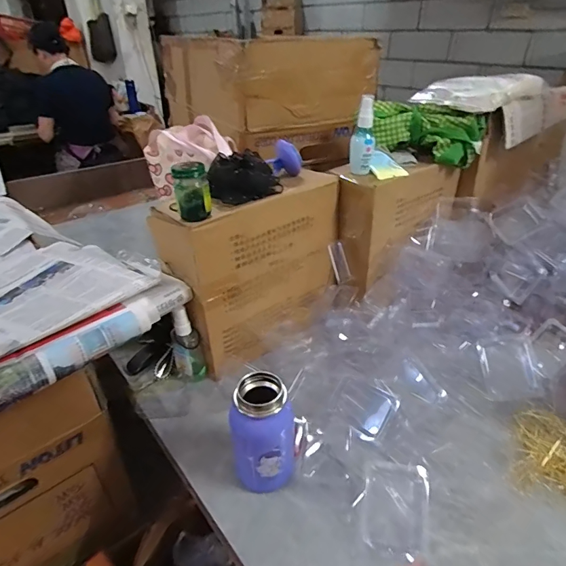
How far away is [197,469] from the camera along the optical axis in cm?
53.4

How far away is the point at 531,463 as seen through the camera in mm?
502

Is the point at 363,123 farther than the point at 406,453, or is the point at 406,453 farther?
the point at 363,123

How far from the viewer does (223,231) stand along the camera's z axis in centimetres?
55.9

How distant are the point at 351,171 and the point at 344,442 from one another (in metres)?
0.434

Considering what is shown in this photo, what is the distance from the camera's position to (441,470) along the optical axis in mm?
524

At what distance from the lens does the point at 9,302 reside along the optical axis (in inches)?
22.99

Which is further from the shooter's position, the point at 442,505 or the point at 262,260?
the point at 262,260

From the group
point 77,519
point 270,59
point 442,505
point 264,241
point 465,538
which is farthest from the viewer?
point 270,59

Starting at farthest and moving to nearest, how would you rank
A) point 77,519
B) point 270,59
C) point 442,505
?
point 270,59 → point 77,519 → point 442,505

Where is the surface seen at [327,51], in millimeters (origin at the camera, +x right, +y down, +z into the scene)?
(86, -443, 777)

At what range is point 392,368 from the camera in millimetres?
657

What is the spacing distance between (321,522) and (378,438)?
12.5 centimetres

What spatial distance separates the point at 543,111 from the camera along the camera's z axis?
0.803m

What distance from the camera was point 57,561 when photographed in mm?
688

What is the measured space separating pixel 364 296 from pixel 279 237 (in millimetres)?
199

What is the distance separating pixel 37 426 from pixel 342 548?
0.433m

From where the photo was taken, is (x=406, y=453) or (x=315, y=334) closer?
(x=406, y=453)

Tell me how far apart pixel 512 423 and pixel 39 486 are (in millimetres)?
689

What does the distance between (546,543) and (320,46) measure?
32.93 inches

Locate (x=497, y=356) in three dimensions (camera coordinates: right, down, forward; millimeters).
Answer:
(334, 114, 612)

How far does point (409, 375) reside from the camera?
2.075 feet

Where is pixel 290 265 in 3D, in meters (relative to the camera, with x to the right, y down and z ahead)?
(0.013, -0.030, 0.676)
